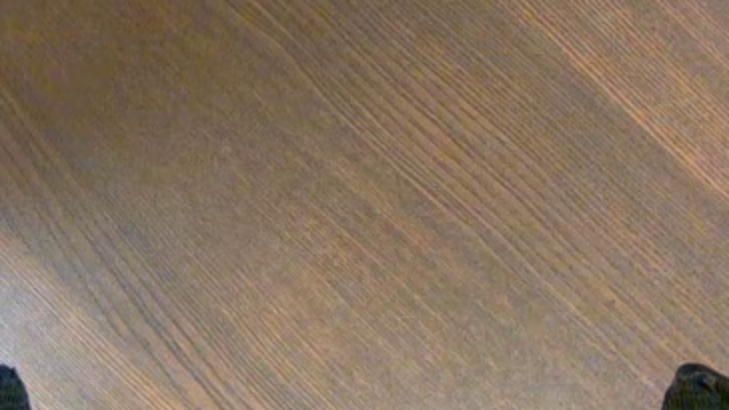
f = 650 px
Camera distance of the point at column 273, row 335? (Unit: mm) Reply in plain English.
=> It's roughly 357 millimeters from the lens.
What's the camera's distance to the point at column 61, row 221? (Unit: mm) Reply in plain English.
=> That's 359 millimeters.
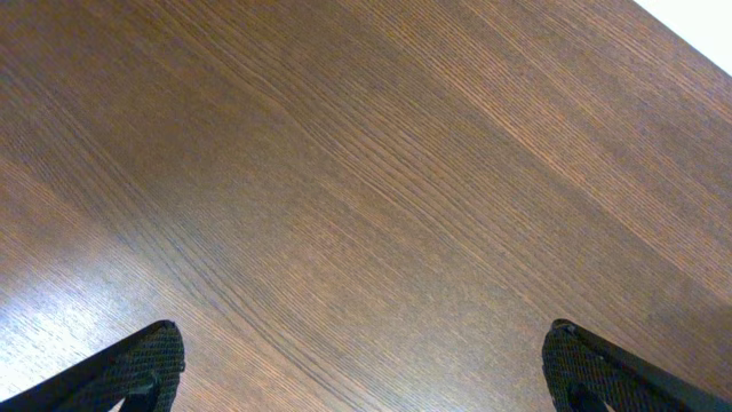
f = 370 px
Camera distance of the point at column 540, row 171? (Unit: mm) Reply in plain English.
=> It's roughly 312 millimeters from the lens.
What's the camera's distance to the point at column 428, row 25? (Unit: mm) Reply in plain English.
=> That's 309 millimeters.
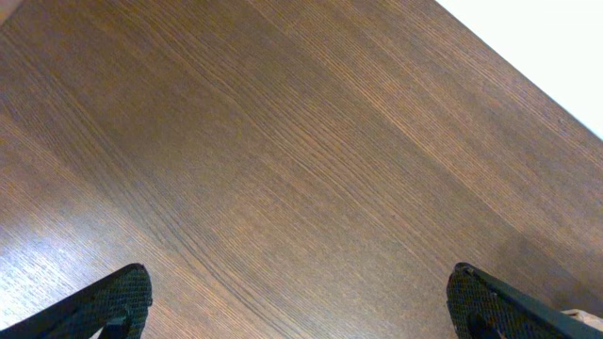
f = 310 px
Camera distance of the point at column 516, row 295? (Unit: mm) Reply in plain English.
=> It's roughly 71 millimeters from the lens.
What's the camera's distance to the point at column 53, row 201? (Unit: mm) Reply in plain English.
=> That's 344 millimeters.
